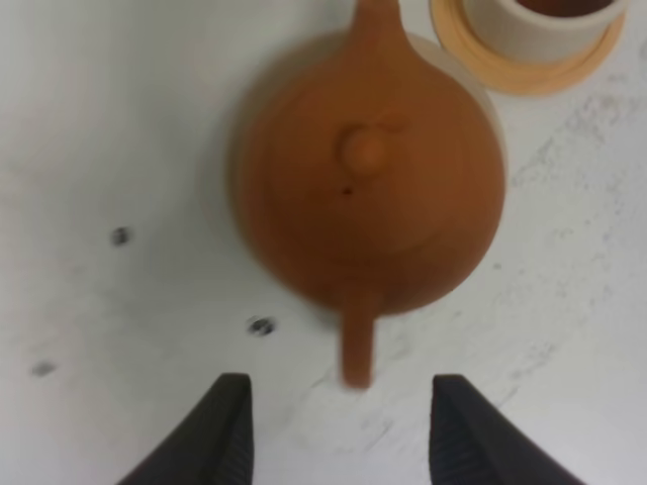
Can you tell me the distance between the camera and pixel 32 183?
24.2cm

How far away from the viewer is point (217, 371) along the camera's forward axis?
0.768ft

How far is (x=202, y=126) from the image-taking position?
237mm

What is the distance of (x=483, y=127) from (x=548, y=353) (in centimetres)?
9.2

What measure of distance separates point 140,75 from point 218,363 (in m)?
0.115

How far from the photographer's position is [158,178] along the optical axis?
23.9 centimetres

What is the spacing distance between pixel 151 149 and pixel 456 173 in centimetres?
12.4

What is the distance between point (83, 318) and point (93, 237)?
0.104 feet

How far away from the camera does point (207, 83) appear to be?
0.237 meters

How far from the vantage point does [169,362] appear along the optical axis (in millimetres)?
236

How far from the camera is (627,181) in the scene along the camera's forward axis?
22.3cm

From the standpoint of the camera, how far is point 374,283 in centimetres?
18.1

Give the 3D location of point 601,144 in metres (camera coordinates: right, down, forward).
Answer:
(0.101, -0.034, 0.224)

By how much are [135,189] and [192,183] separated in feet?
0.073

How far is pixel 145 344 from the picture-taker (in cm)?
23.8

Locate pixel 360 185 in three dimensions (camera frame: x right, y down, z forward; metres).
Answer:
(0.011, -0.015, 0.170)

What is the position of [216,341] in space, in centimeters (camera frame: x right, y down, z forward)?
(-4.0, 3.9, 23.6)
